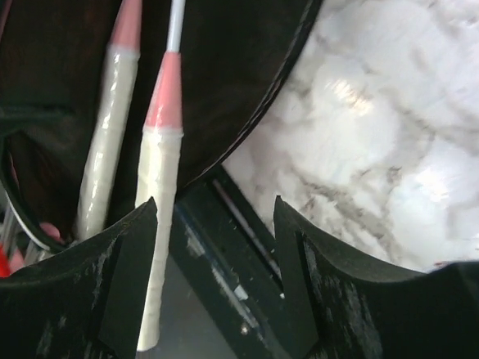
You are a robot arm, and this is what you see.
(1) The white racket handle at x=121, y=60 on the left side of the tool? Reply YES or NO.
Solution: YES.
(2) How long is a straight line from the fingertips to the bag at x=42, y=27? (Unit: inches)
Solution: 5.2 inches.
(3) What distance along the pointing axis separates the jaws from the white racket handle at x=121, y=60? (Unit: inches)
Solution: 3.7 inches.
